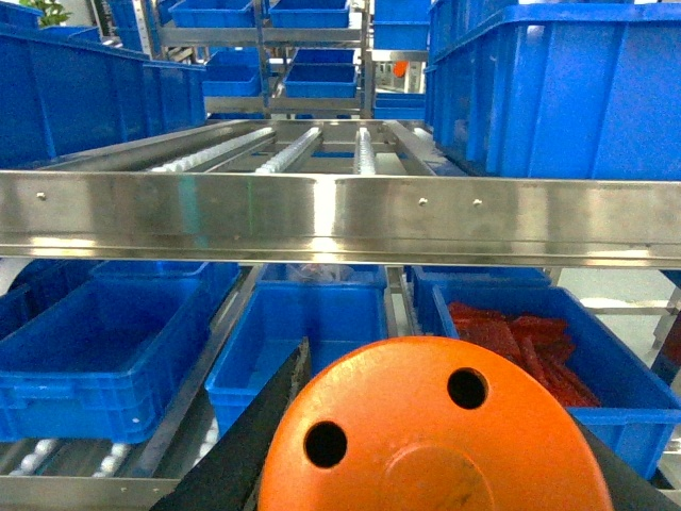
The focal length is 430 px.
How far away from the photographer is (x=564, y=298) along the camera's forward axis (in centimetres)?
107.3

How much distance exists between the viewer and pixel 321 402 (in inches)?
2.87

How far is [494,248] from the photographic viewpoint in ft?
1.535

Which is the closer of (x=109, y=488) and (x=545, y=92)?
(x=545, y=92)

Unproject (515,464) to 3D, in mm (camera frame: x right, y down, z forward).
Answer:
(28, 34, 72)

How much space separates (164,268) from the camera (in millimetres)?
1220

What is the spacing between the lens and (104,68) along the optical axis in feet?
2.346

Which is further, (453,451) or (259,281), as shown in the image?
(259,281)

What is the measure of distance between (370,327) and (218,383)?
46.3cm

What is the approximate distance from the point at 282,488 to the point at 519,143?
436 millimetres

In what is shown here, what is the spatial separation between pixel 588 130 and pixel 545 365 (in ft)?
2.211

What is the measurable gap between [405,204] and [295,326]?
0.747 meters

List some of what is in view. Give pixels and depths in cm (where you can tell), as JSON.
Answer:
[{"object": "orange cap", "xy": [426, 426], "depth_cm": 7.0}, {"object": "steel rail", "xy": [341, 219]}]

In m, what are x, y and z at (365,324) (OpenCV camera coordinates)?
(0.046, 0.153, 1.121)

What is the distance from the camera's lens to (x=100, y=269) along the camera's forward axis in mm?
1188

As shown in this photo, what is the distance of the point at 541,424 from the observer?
0.245ft

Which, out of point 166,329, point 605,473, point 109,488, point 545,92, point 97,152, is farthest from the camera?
point 166,329

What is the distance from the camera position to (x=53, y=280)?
121.2cm
